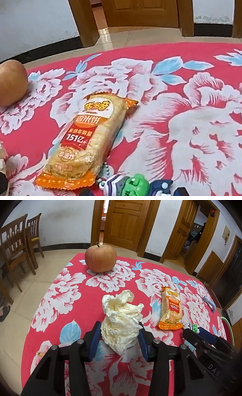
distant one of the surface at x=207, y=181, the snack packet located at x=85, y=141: snack packet located at x=85, y=141
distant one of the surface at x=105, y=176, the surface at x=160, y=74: surface at x=160, y=74
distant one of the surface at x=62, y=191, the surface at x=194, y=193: surface at x=62, y=191
